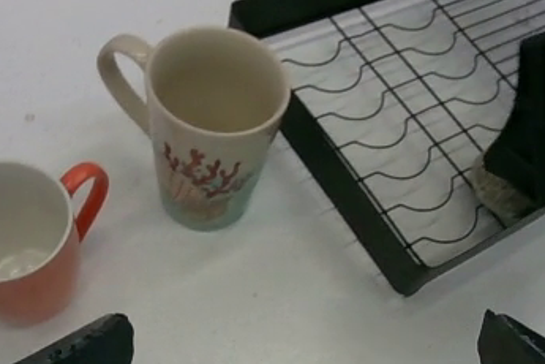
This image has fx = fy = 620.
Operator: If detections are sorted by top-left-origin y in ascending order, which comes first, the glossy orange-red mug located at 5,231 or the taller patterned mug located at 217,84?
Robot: the taller patterned mug
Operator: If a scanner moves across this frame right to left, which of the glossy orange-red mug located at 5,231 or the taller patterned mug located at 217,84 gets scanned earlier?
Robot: the taller patterned mug
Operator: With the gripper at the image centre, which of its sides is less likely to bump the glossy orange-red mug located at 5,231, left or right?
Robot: right
